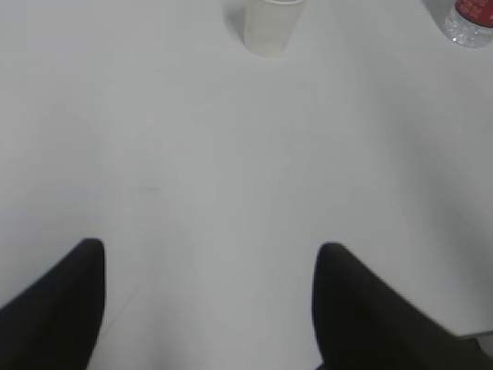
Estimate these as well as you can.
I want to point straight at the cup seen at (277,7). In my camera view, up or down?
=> Up
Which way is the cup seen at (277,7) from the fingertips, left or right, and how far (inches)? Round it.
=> Right 3 inches
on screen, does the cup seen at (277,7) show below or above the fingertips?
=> Above
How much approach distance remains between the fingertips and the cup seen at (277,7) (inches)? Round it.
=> 16 inches
